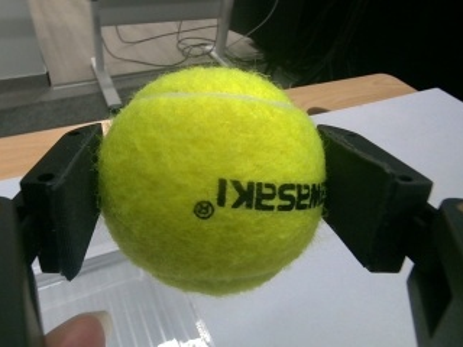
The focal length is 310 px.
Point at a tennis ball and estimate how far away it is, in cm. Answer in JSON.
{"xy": [211, 153], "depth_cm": 8.0}
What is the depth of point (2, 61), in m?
1.500
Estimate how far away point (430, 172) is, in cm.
39.7
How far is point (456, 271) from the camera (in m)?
0.059
